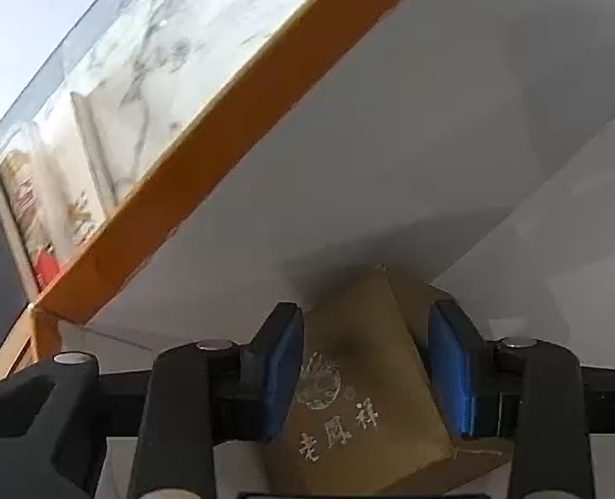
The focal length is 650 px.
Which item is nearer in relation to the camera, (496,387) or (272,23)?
(496,387)

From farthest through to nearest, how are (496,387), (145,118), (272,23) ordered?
(145,118) > (272,23) > (496,387)

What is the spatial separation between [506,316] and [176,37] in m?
0.287

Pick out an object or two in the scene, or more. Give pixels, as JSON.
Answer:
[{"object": "brown cardboard box", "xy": [361, 409]}]

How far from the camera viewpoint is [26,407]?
3.40 inches

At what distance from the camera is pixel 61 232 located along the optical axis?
33.6 cm

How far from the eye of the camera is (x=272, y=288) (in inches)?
7.56

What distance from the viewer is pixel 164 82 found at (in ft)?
1.248

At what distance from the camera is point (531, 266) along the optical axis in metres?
0.194

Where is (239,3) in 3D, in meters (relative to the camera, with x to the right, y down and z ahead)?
(-0.041, -0.141, 0.356)

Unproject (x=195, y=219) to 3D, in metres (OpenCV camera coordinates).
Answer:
(-0.029, -0.007, 0.170)

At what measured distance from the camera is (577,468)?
0.221 feet

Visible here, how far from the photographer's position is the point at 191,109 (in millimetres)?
350

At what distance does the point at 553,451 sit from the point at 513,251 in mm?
135

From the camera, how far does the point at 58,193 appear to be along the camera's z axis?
0.365 meters

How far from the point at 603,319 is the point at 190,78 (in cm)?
26.9

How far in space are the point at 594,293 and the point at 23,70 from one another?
1.796m
